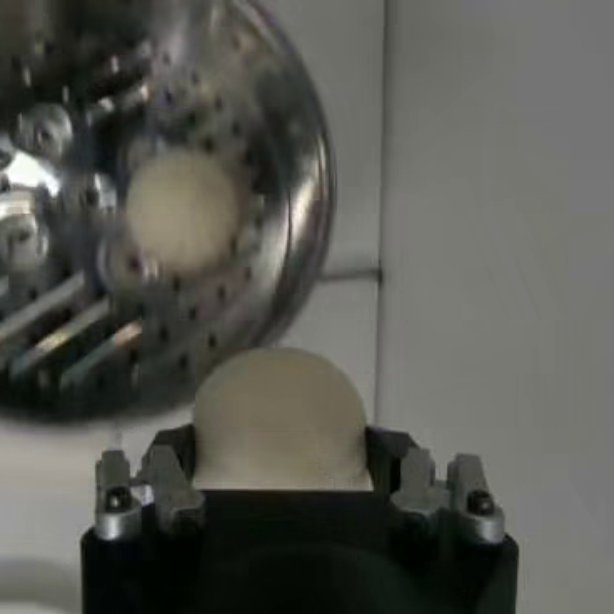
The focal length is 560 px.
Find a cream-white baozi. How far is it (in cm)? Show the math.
Position in the image: (276, 417)
Opposite edges: (194, 418), (366, 418)
Apparent size = 366 - 194 = 172 px
Real size ~ 7.1 cm
Distance from the camera = focal length * real size / apparent size = 560 * 7.1 / 172 = 23.1 cm
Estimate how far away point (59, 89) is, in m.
0.365
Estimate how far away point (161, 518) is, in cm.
15.0
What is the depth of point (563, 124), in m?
0.704
